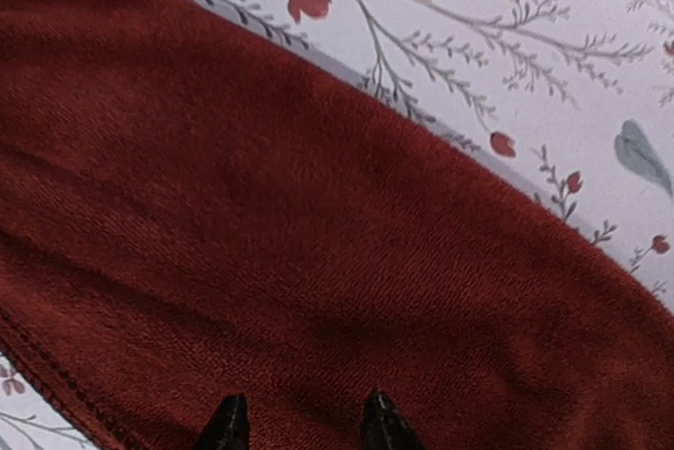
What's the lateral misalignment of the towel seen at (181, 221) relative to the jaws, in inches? Roughly 1.4 in left for the towel seen at (181, 221).
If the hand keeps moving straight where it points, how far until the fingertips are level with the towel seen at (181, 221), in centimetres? About 5.0 cm.
